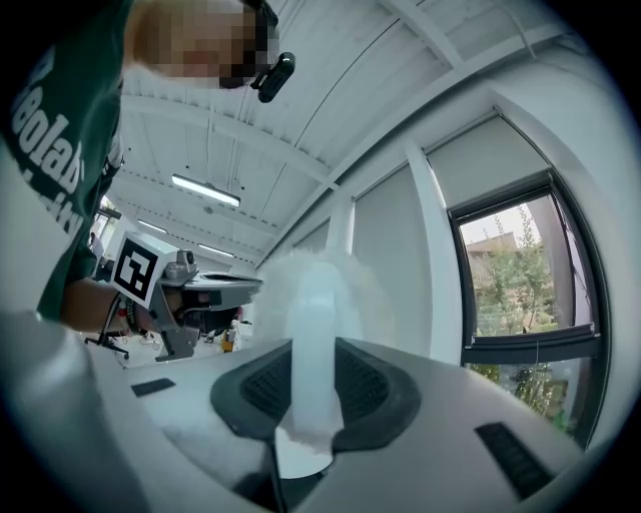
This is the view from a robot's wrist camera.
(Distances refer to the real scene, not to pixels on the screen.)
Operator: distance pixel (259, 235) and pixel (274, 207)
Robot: I get 1.33 meters.
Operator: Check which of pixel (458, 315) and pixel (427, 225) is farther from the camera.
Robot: Probably pixel (427, 225).
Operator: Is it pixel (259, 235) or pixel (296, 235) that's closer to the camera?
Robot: pixel (296, 235)
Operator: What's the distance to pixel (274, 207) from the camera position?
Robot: I'd say 2.49 meters.
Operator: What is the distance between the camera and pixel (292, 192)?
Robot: Around 2.12 meters.
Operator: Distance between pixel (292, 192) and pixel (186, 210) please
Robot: The distance is about 2.84 meters.
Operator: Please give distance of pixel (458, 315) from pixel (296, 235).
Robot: Estimated: 2.56 meters.
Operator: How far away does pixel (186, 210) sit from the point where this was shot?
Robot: Pixel (186, 210) sits about 2.82 meters away.
